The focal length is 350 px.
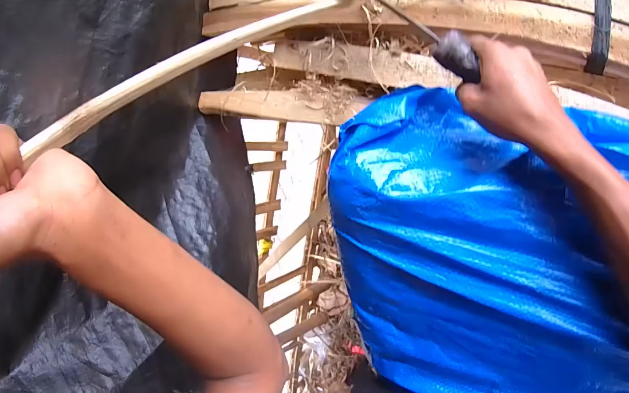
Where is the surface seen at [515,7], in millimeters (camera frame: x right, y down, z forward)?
(228, -228, 318)

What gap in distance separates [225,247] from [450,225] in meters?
0.458

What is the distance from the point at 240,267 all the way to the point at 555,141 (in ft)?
2.020

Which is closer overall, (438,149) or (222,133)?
(438,149)

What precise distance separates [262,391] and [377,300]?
0.552 ft

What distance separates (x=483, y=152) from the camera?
0.336 metres

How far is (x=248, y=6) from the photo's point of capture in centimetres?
57.1

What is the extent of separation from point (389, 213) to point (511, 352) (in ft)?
0.636

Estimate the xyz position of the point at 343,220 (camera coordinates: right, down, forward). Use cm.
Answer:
(3.0, 2.5, 36.4)

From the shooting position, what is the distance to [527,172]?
274 mm

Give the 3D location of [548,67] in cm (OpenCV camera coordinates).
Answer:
(29.5, -17.4, 35.7)

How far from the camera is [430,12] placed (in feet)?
1.265

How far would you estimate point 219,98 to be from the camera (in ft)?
2.185

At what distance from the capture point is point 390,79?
0.461 m

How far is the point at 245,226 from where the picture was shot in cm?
73.4

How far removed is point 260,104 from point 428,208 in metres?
0.399

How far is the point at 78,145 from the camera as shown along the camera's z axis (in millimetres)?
361

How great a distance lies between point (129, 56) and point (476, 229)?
16.96 inches

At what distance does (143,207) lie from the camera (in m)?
0.556
